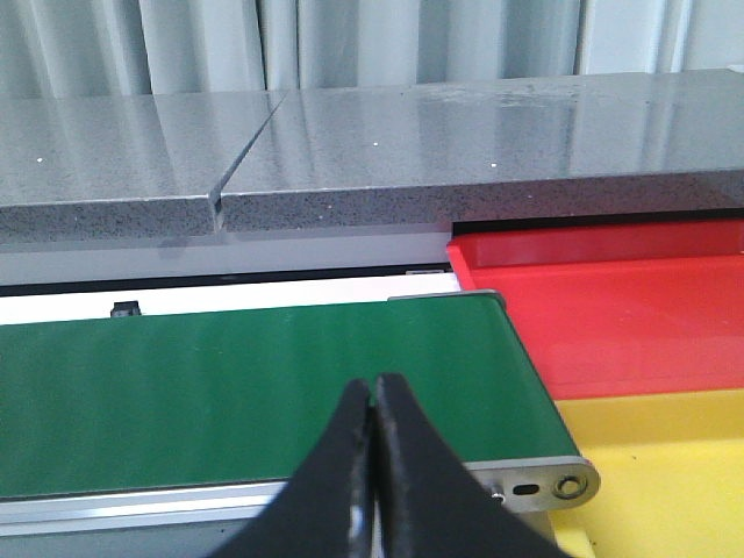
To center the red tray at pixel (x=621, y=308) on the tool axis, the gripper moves 8.2 inches to the right and 5.1 inches down.
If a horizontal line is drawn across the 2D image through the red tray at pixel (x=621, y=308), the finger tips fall below it.
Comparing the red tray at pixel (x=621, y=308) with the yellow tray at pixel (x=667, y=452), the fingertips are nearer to the yellow tray.
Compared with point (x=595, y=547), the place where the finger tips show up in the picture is higher.
